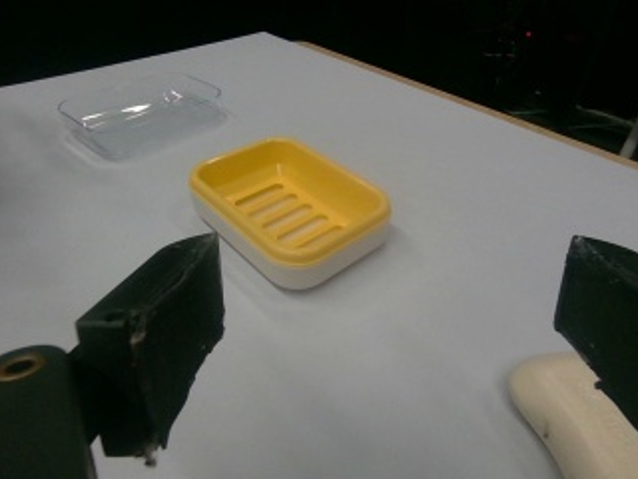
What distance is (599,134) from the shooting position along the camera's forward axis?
1.81 metres

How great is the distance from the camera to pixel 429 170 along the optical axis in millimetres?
385

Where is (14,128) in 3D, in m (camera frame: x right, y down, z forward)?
(-0.294, -0.107, 0.437)

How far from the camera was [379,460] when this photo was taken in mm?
196

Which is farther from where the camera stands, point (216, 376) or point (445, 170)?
point (445, 170)

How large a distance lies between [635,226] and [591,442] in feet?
0.75

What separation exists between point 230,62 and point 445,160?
0.35 m

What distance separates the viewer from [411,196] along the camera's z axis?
354 millimetres

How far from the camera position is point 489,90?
1996mm

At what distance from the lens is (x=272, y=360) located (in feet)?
0.78

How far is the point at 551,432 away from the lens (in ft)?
0.60

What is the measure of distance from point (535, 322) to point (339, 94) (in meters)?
0.36

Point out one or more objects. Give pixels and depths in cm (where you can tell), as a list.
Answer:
- soap (571, 420): 17.7 cm
- dish (288, 210): 32.0 cm
- clear tray (138, 114)

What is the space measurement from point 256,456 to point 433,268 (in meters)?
0.16

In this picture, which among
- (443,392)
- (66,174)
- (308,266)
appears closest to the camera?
(443,392)

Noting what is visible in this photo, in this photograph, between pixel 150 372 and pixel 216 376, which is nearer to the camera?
pixel 150 372

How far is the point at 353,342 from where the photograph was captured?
24.6 cm

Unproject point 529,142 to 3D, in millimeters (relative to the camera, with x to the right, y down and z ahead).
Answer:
(215, -99, 429)
